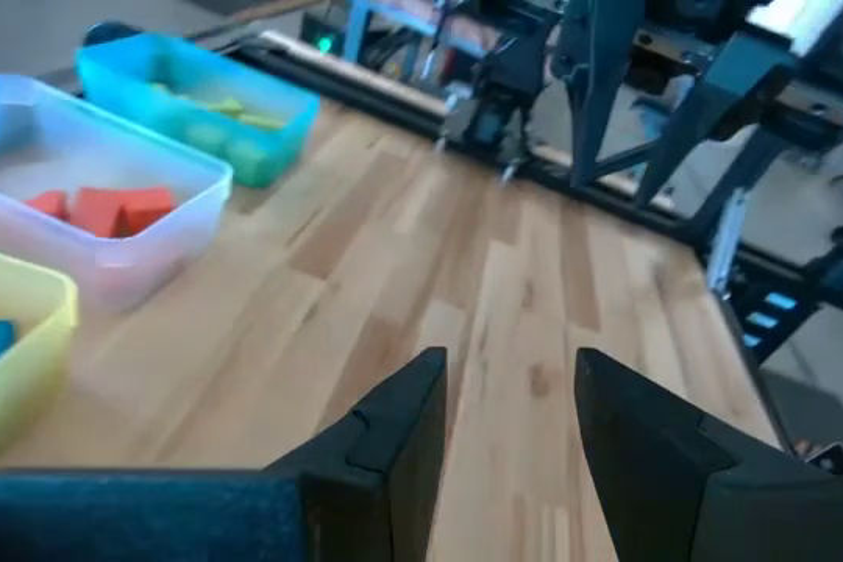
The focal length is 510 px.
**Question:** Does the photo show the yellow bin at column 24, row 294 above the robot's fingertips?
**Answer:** yes

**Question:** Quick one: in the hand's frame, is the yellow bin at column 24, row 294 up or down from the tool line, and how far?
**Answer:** 0.035 meters down

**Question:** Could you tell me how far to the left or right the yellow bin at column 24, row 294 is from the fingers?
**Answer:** 0.239 meters left

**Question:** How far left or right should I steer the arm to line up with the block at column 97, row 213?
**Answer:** 0.284 meters left

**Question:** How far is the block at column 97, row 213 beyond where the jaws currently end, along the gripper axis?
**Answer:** 0.262 meters

